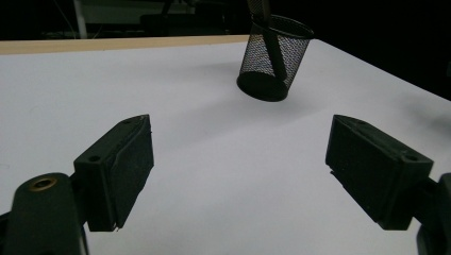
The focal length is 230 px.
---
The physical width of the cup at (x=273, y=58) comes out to 78 millimeters.
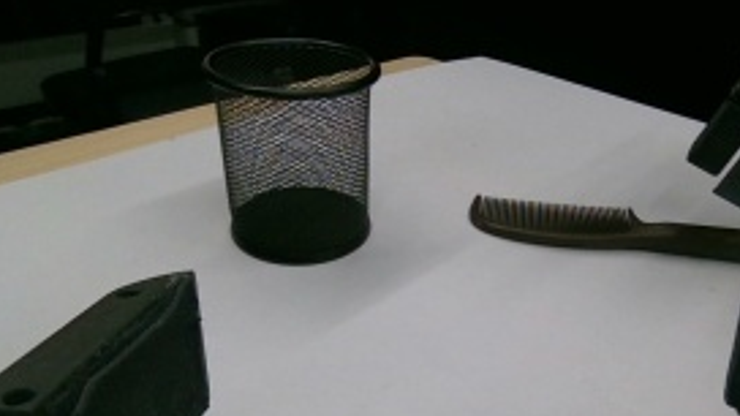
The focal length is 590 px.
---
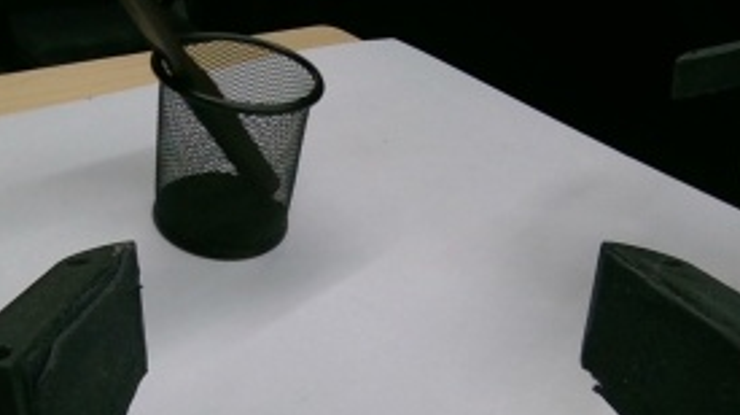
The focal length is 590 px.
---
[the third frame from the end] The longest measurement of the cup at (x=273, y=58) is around 128 millimeters.
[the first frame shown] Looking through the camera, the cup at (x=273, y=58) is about 301 millimeters away.
